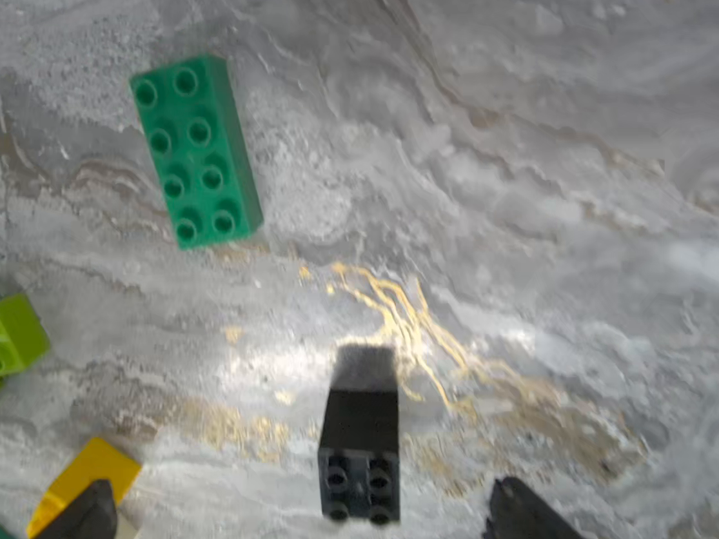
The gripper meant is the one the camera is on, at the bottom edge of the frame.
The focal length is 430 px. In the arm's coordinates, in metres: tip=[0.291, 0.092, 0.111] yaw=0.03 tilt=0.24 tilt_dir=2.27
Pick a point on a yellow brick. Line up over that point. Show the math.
Yellow brick: at (98, 461)
Going straight down, the gripper lands at: (348, 316)
Gap right in the picture ≈ -0.129 m
Gap up in the picture ≈ -0.083 m
Picture right, in the arm's axes = (cos(yaw), sin(yaw)) = (cos(0.03), sin(0.03)) = (1.000, 0.030)
Picture up, in the arm's axes = (-sin(yaw), cos(yaw)) = (-0.030, 1.000)
Move = gap right * picture right + gap up * picture up = -0.129 * (1.000, 0.030) + (-0.083) * (-0.030, 1.000) = (-0.127, -0.087) m
Target = tip + move = (0.291, 0.092) + (-0.127, -0.087) = (0.164, 0.005) m
Distance to move = sqrt((-0.127)^2 + (-0.087)^2) = 0.154 m
Lined up before the move (within 0.02 m)? 0.154 >= 0.02, so no
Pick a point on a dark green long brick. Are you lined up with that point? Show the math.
Dark green long brick: at (184, 98)
Going straight down, the gripper lands at: (348, 316)
Gap right in the picture ≈ -0.059 m
Gap up in the picture ≈ 0.085 m
Picture right, in the arm's axes = (cos(yaw), sin(yaw)) = (cos(0.03), sin(0.03)) = (1.000, 0.030)
Picture up, in the arm's axes = (-sin(yaw), cos(yaw)) = (-0.030, 1.000)
Move = gap right * picture right + gap up * picture up = -0.059 * (1.000, 0.030) + 0.085 * (-0.030, 1.000) = (-0.062, 0.083) m
Target = tip + move = (0.291, 0.092) + (-0.062, 0.083) = (0.229, 0.175) m
Distance to move = sqrt((-0.062)^2 + 0.083^2) = 0.104 m
Lined up (within 0.02 m)? 0.104 >= 0.02, so no
